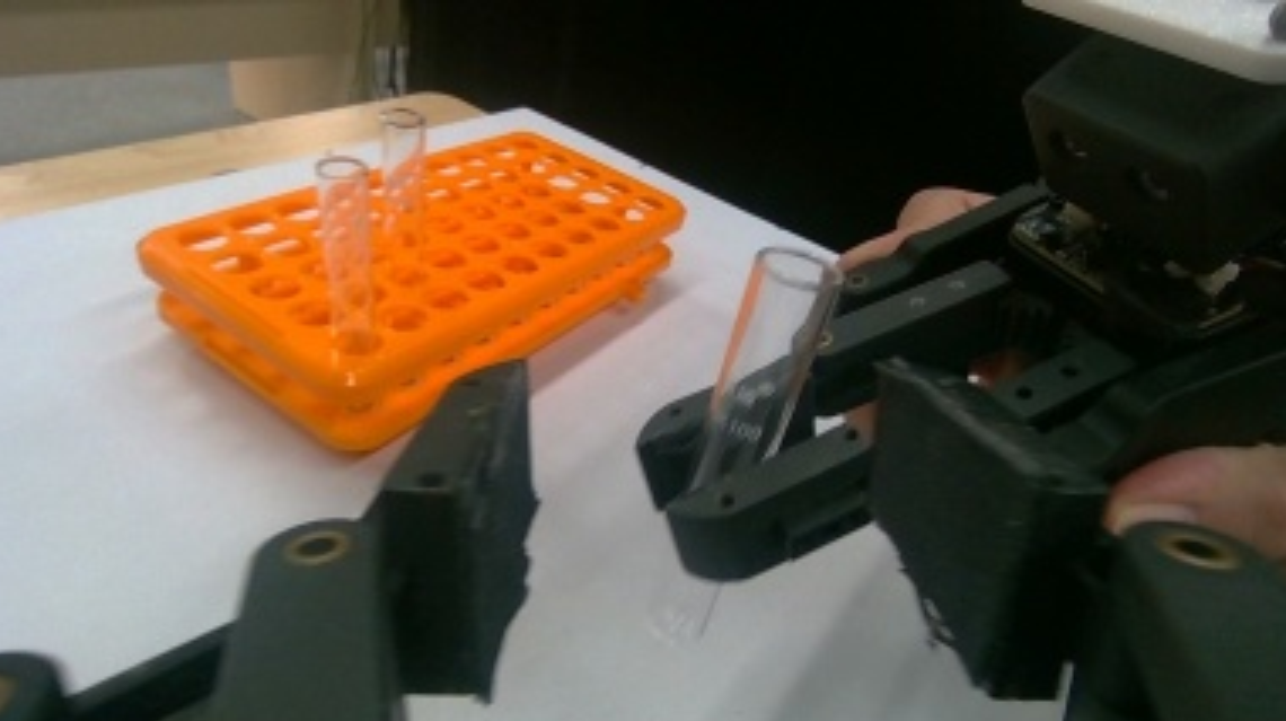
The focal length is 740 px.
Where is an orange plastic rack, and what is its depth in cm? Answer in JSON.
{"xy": [546, 228], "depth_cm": 35.7}
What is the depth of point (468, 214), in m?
0.358
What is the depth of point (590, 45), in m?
1.280
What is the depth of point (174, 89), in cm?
212.1
